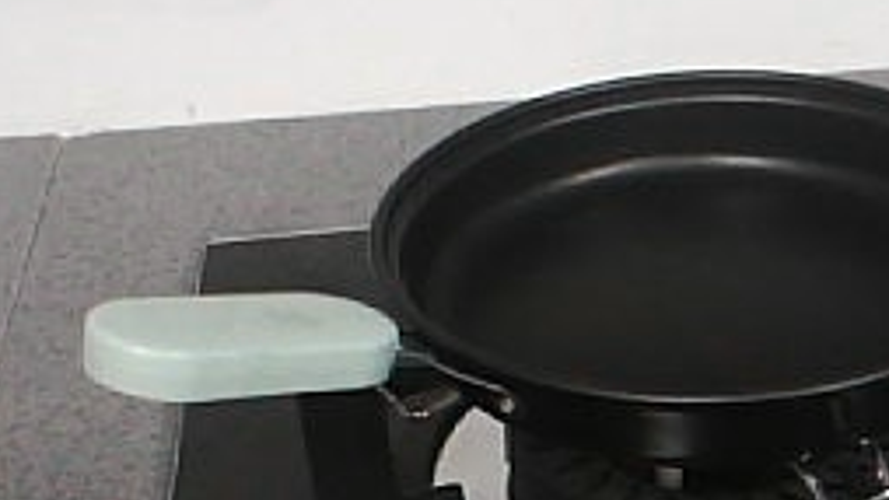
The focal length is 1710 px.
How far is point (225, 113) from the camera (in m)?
0.669
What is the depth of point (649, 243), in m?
0.465
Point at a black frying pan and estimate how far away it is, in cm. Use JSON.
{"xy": [691, 267], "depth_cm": 45.5}
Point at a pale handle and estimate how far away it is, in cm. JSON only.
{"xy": [194, 347], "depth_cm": 32.0}
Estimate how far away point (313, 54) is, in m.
0.660
